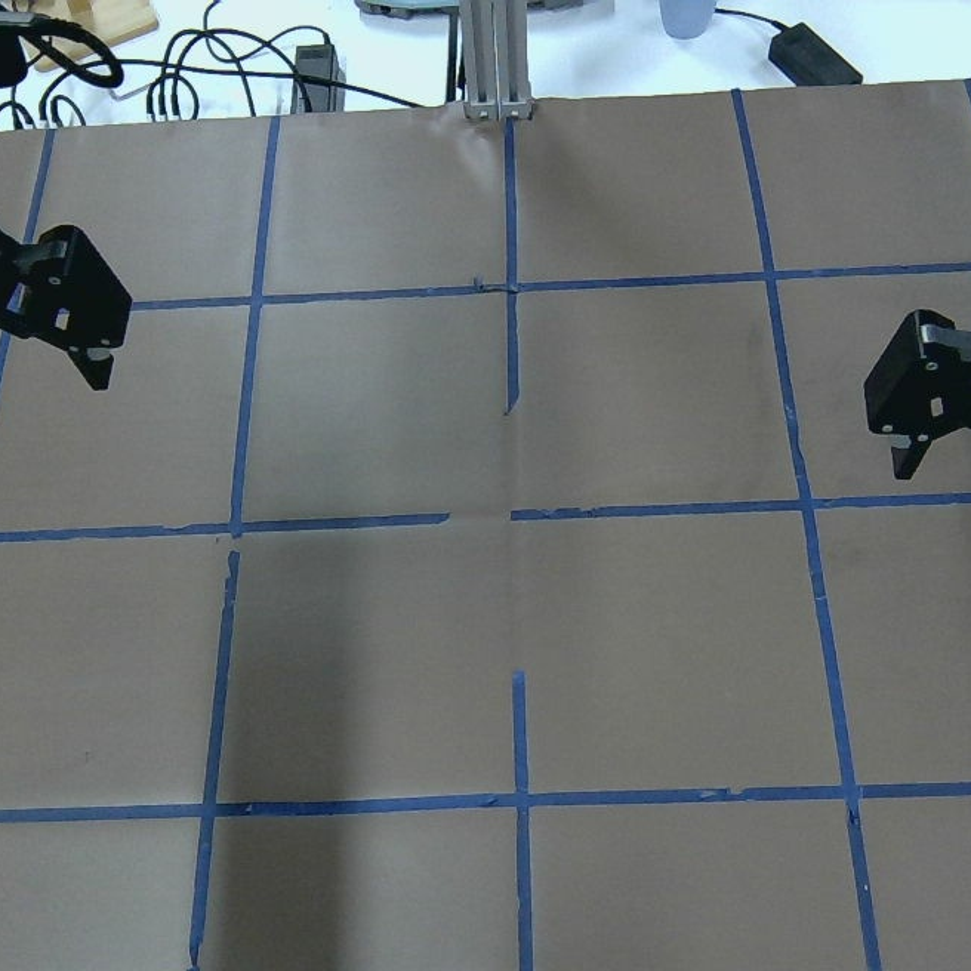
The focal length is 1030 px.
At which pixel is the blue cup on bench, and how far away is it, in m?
(684, 19), 1.190 m
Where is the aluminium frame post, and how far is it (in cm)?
(496, 33), 97.3 cm
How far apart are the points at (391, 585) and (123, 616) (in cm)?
22.6
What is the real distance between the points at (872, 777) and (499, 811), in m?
0.28
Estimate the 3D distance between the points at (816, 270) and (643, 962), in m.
0.63
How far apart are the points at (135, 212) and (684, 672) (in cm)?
71.0
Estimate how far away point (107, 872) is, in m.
0.78
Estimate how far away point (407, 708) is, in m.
0.82
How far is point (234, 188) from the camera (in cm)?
104.9
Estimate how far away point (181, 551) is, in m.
0.89
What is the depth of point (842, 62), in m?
1.16
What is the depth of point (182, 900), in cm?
76.9
